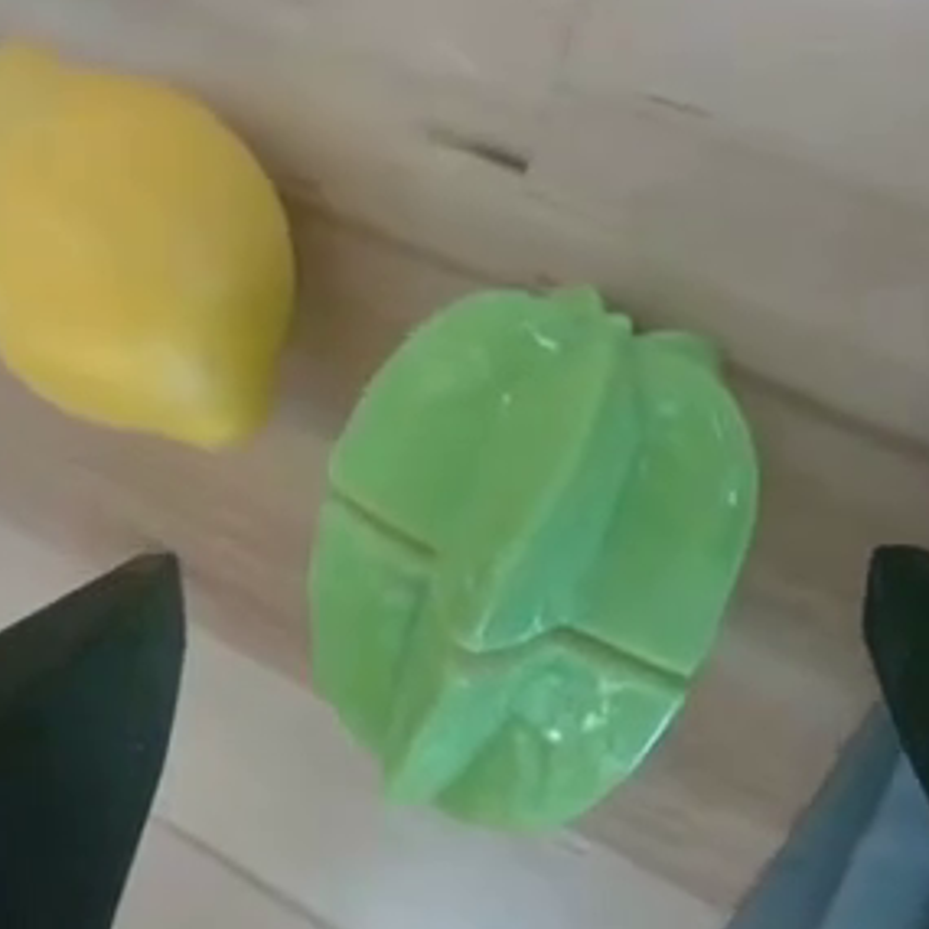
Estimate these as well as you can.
Would a 7 centimetres slot accommodate the green toy vegetable widthwise?
yes
How far is the green toy vegetable located at (542, 464) from the small yellow lemon-shaped toy located at (122, 252) (centimetres)?
approximately 5.8 centimetres
What's the camera depth reading for the green toy vegetable (centimetres)?
approximately 11.2 centimetres
